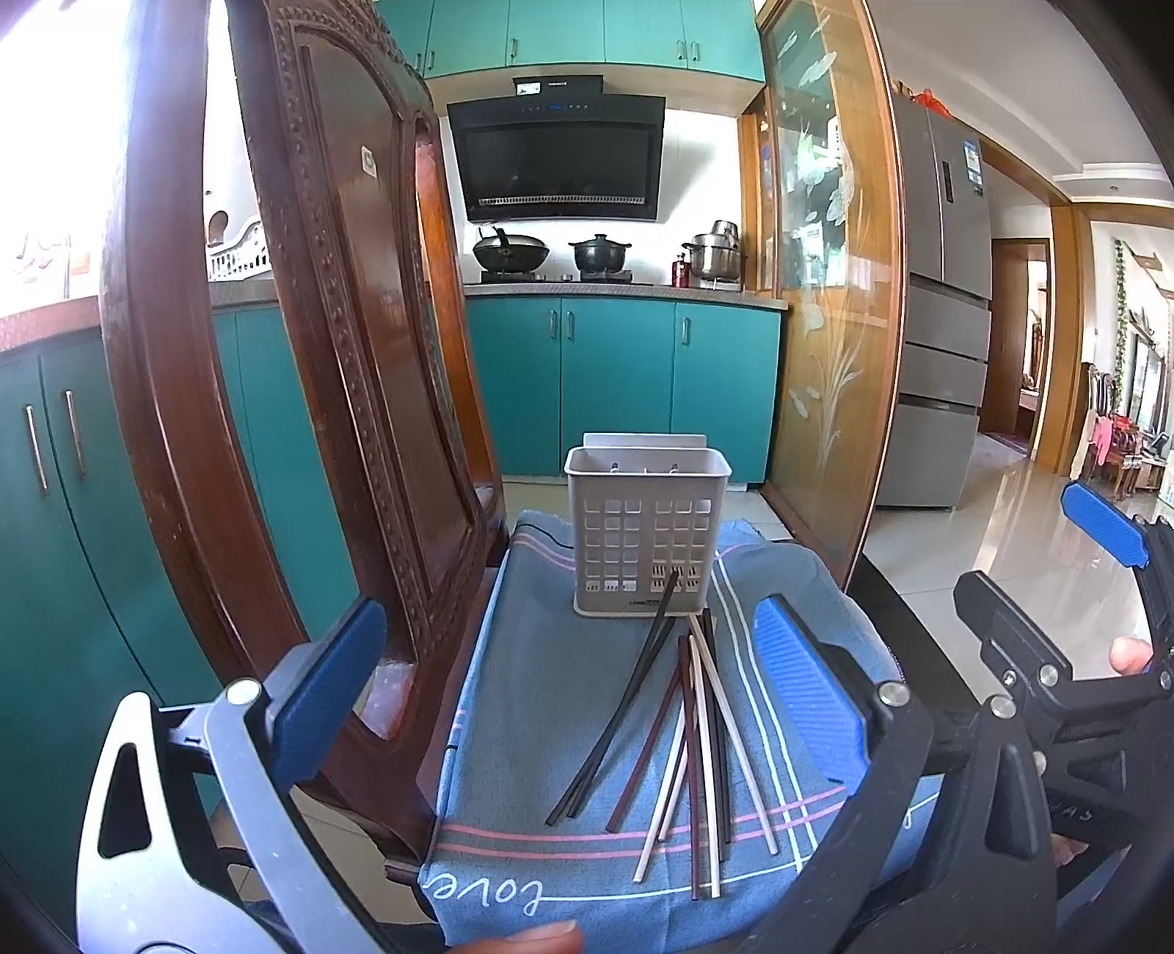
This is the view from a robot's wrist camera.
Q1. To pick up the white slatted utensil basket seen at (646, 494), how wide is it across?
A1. Roughly 12.5 cm

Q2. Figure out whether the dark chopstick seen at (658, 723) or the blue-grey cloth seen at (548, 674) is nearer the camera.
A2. The dark chopstick

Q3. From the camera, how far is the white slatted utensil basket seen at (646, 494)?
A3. Roughly 36.7 cm

